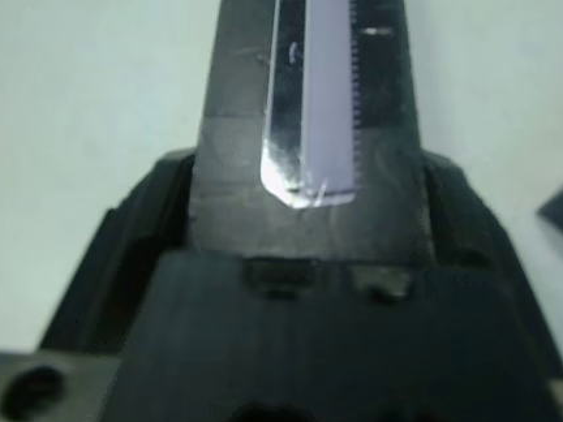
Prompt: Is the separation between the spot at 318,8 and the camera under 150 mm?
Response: yes

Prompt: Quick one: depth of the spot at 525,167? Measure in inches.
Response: approx. 4.6 in

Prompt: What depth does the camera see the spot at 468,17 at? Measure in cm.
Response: approx. 14.1 cm

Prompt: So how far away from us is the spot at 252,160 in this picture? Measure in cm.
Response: approx. 9.0 cm

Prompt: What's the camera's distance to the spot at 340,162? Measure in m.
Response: approx. 0.089 m

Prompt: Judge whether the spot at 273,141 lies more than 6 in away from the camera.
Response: no

